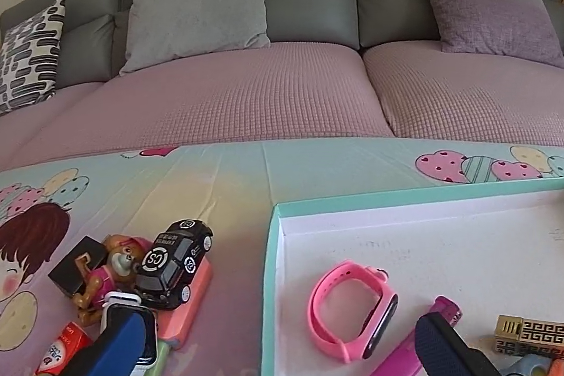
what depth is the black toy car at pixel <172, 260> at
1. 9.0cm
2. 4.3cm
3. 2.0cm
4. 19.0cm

4.

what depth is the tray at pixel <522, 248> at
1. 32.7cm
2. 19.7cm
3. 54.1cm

2.

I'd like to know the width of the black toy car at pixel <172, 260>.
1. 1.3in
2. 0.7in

1.

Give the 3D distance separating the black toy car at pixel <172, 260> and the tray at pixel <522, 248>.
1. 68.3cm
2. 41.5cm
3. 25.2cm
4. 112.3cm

3.

